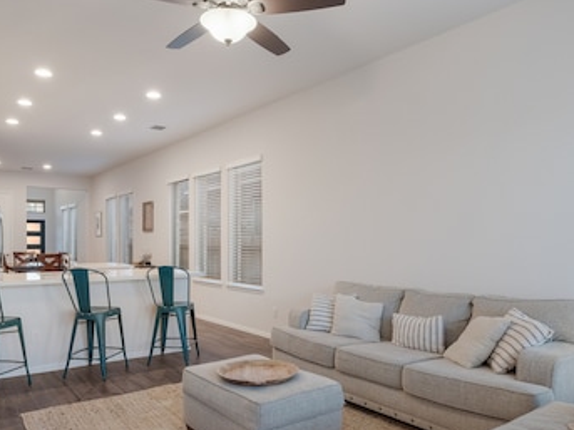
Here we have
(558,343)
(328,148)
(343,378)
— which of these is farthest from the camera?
(328,148)

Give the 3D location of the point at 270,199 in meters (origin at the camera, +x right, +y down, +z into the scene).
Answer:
(-0.22, -0.17, 5.98)

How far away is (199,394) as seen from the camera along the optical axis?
2.77 m

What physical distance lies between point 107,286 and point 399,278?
2.89m

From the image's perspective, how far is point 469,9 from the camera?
3762 mm

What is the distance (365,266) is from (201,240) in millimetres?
3464

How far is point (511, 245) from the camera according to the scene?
11.9ft

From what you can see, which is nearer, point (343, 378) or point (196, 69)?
point (343, 378)

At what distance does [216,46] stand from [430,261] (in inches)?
104

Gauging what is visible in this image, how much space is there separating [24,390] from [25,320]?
2.44 ft

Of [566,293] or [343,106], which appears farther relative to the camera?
[343,106]

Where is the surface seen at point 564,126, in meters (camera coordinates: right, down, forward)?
(1.87, -0.59, 3.39)

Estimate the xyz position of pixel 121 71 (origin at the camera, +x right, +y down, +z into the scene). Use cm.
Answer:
(-166, -142, 474)

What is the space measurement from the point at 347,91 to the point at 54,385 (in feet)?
12.9

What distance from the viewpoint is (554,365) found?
2696 mm

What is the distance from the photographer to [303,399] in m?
2.55

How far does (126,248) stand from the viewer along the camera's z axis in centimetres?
1001

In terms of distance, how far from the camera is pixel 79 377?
4.17m

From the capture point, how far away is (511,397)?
2.63m

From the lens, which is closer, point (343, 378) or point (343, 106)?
point (343, 378)

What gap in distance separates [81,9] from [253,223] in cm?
344

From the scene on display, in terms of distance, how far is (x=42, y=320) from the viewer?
4.37m

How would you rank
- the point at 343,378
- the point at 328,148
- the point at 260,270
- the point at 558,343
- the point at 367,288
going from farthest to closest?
the point at 260,270 → the point at 328,148 → the point at 367,288 → the point at 343,378 → the point at 558,343
